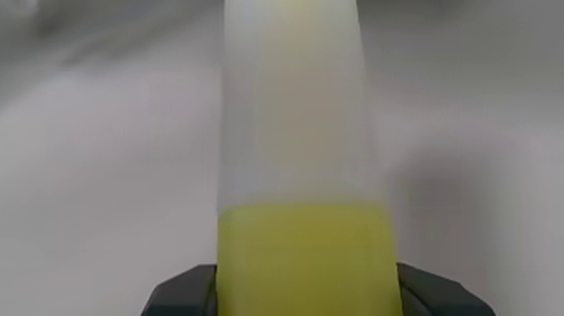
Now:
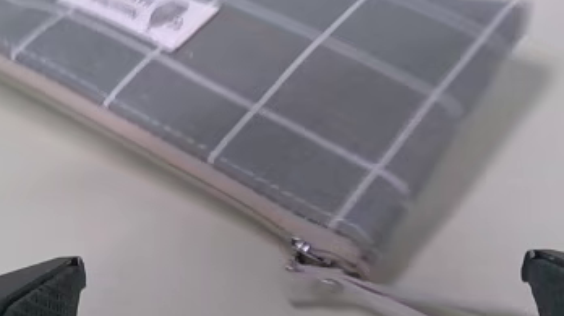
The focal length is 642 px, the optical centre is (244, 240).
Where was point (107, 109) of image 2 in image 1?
moved
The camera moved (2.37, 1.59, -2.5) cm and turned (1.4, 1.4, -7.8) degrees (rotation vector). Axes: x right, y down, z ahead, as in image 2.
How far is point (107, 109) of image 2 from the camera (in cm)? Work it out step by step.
Match in image 1: it moved, so can't triangulate
Depth by eye ≈ 19.2 cm
